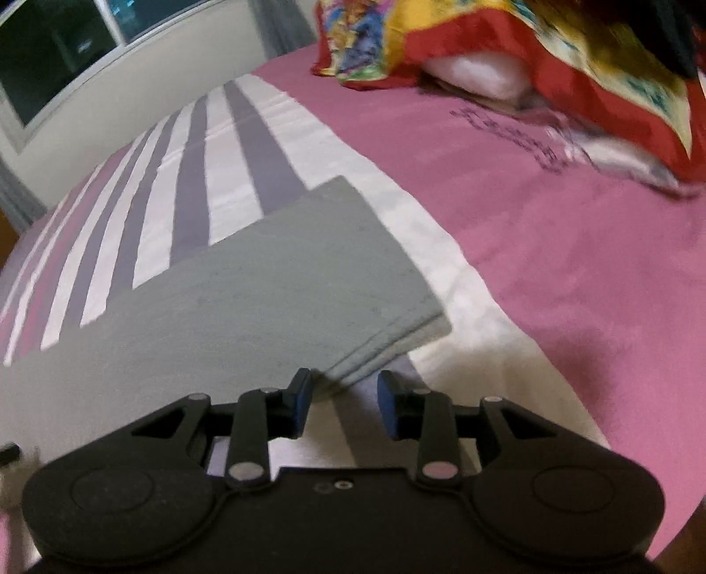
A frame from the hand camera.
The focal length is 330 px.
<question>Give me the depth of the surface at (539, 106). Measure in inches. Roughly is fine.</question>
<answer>11 inches or so.</answer>
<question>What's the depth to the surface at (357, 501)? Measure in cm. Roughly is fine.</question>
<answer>About 5 centimetres from the camera.</answer>
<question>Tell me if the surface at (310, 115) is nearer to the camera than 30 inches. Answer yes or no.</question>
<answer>Yes.</answer>
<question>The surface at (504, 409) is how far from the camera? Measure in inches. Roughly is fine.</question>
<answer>3 inches or so.</answer>
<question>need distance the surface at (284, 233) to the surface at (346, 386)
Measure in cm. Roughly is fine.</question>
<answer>About 14 centimetres, straight-line.</answer>
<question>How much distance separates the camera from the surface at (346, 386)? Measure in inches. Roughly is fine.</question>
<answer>7 inches or so.</answer>
